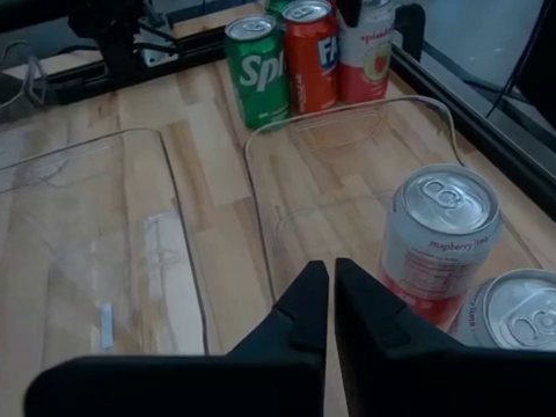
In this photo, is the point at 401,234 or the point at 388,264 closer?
the point at 401,234

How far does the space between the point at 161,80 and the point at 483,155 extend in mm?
474

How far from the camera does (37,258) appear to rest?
0.393 m

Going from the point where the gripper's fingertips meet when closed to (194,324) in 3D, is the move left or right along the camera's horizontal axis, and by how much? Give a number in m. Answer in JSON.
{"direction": "left", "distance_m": 0.084}

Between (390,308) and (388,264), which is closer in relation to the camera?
(390,308)

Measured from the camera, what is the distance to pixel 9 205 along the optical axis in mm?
453

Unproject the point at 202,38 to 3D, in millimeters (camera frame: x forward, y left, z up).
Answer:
(631, 127, 285)

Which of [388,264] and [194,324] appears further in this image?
[194,324]

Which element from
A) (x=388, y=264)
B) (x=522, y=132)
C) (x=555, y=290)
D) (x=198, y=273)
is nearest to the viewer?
(x=555, y=290)

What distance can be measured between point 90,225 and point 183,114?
0.663 ft

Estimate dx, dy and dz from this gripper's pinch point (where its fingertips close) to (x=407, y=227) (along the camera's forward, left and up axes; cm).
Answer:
(10.9, -6.3, 0.8)

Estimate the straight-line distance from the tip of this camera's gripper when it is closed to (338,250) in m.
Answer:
0.249

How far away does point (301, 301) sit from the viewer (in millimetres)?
76

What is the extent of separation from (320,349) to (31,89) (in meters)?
0.646

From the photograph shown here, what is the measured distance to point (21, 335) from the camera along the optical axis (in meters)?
0.338

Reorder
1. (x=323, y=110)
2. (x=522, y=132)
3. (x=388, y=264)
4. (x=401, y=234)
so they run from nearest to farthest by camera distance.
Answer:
(x=401, y=234) → (x=388, y=264) → (x=323, y=110) → (x=522, y=132)

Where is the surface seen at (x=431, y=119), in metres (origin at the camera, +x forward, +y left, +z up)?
(0.453, -0.187, 0.108)

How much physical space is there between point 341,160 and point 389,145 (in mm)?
61

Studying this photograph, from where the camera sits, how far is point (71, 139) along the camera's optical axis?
1.725 ft

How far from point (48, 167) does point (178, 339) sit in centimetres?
32.4

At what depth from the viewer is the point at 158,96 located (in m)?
0.568

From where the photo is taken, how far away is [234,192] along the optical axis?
417 millimetres

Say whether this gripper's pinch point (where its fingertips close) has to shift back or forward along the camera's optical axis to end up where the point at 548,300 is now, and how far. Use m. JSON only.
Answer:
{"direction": "forward", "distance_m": 0.067}

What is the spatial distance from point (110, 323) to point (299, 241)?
0.186m

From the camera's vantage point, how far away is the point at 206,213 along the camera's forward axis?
403 mm

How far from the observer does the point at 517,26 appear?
2.104 metres

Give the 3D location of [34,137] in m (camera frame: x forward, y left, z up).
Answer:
(0.541, 0.350, 0.102)
